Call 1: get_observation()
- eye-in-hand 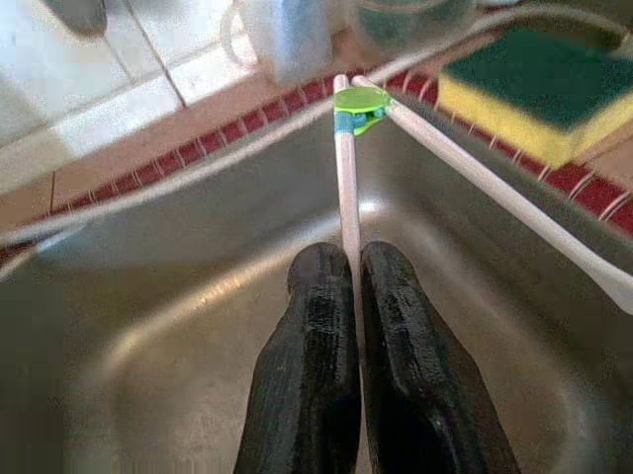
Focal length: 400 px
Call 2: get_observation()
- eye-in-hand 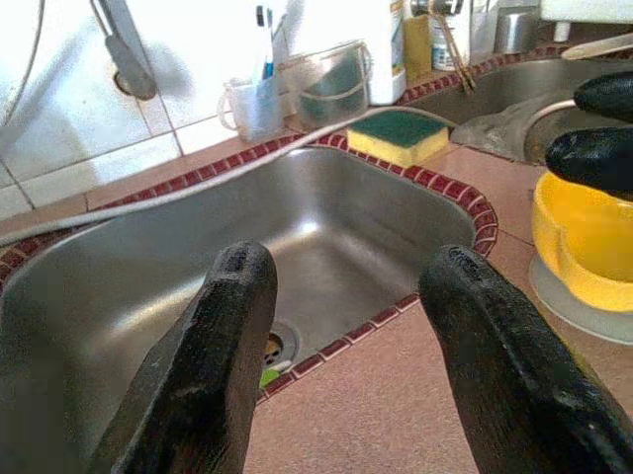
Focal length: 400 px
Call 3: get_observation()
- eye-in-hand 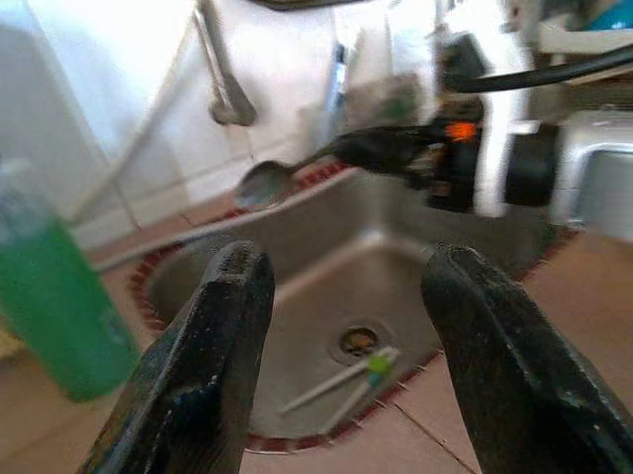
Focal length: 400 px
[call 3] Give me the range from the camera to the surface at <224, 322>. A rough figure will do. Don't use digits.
Sixty-seven millimetres
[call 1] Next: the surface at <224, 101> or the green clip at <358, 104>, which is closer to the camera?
The green clip at <358, 104>
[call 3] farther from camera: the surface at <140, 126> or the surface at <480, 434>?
The surface at <140, 126>
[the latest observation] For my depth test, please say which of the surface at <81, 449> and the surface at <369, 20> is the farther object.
The surface at <369, 20>
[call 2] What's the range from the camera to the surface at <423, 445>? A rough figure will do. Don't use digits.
One hundred eighty-eight millimetres
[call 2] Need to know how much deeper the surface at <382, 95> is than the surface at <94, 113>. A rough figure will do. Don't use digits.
One hundred one millimetres
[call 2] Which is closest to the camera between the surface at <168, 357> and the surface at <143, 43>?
The surface at <168, 357>
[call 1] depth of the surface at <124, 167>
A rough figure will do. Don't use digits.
Three hundred thirty-seven millimetres
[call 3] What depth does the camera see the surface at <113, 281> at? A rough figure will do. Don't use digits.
Four hundred twenty-six millimetres
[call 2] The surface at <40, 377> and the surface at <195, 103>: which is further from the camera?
The surface at <195, 103>
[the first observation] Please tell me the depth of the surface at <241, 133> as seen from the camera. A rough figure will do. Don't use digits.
Three hundred twenty-three millimetres
